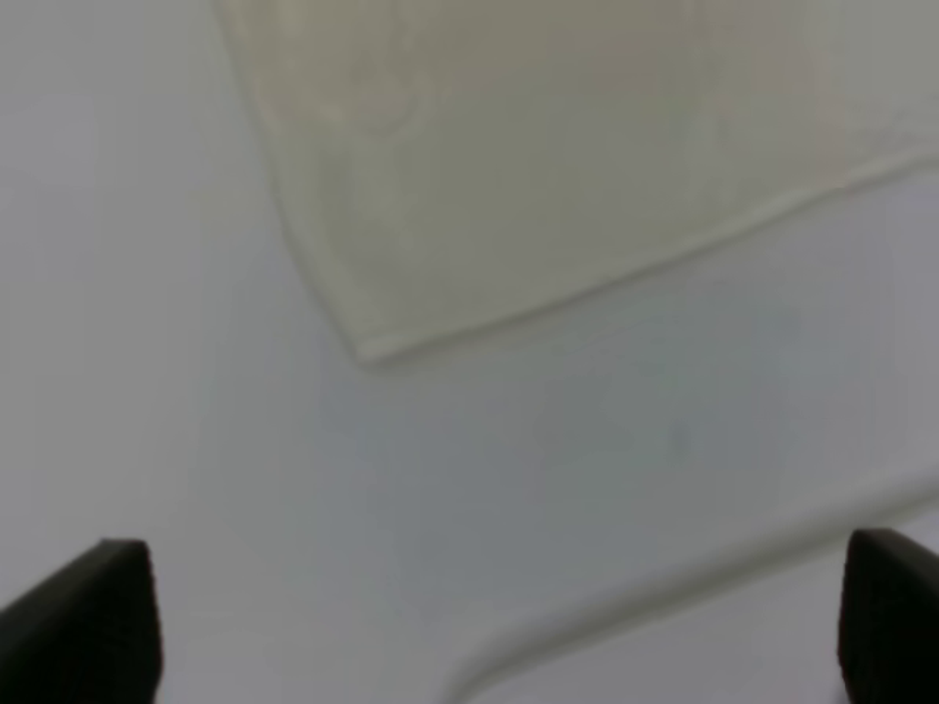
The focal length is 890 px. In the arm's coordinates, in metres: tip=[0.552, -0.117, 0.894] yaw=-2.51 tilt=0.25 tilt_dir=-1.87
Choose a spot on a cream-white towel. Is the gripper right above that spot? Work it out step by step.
Cream-white towel: pixel (484, 160)
Where the gripper would land: (362, 331)
Error right in the image ≈ 0.035 m
Error up in the image ≈ 0.049 m
Image right, in the arm's axes = (cos(yaw), sin(yaw)) = (cos(-2.51), sin(-2.51)) = (-0.807, -0.590)
Image up, in the arm's axes = (-sin(yaw), cos(yaw)) = (0.590, -0.807)
Move = error right × image right + error up × image up = 0.035 × (-0.807, -0.590) + 0.049 × (0.590, -0.807) = (0.001, -0.060) m
New position = tip + move = (0.552, -0.117) + (0.001, -0.060) = (0.553, -0.177) m
Length of the move = √(0.001² + (-0.060)²) = 0.060 m
Lined up (within 0.02 m)? 0.060 ≥ 0.02, so no
